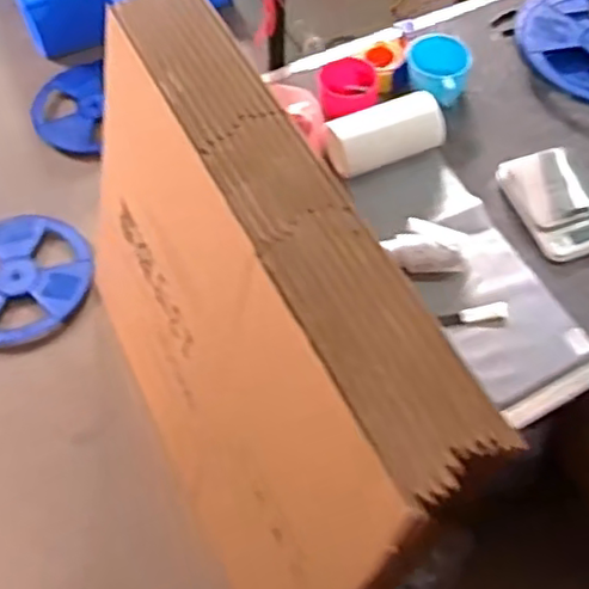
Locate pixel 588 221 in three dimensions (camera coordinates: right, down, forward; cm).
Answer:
(45.0, -11.4, 113.7)

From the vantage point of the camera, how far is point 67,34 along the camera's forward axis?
187.4 centimetres

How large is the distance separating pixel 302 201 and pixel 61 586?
998 millimetres

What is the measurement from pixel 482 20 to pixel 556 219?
491mm

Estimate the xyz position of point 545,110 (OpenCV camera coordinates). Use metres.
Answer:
(0.440, -0.324, 1.284)

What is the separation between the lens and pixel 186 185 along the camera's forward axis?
1048 mm

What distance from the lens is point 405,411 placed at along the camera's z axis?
0.827 meters

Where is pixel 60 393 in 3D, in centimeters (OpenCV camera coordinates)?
(-46.3, 18.9, 160.1)

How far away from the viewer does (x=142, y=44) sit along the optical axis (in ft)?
3.639

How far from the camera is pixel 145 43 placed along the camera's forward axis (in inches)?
43.63

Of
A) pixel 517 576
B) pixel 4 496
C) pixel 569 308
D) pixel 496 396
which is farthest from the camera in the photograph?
pixel 4 496

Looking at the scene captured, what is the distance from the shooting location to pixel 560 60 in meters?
1.297

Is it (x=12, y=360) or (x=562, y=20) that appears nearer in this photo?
(x=562, y=20)

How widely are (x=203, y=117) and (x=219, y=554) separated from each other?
75.7 cm

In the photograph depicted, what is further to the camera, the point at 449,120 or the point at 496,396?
the point at 449,120

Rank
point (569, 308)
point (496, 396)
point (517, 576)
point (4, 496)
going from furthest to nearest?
point (4, 496), point (517, 576), point (569, 308), point (496, 396)

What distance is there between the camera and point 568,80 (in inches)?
51.03

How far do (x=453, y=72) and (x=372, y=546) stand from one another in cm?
76.4

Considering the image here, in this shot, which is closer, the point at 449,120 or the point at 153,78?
the point at 153,78

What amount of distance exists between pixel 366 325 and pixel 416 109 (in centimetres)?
47.1

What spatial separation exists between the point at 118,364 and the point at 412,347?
874 mm

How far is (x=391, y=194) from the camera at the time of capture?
1.231m

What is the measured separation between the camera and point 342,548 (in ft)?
3.383
